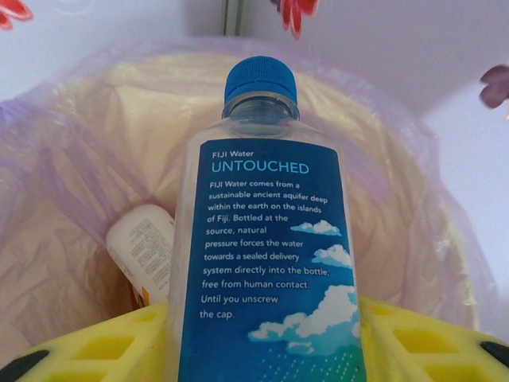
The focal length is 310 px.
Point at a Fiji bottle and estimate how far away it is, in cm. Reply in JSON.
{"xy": [266, 239], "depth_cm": 6.9}
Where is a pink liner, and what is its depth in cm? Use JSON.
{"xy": [72, 239], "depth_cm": 23.1}
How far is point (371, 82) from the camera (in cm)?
32.5
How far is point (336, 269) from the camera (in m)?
0.071
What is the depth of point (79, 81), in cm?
16.4
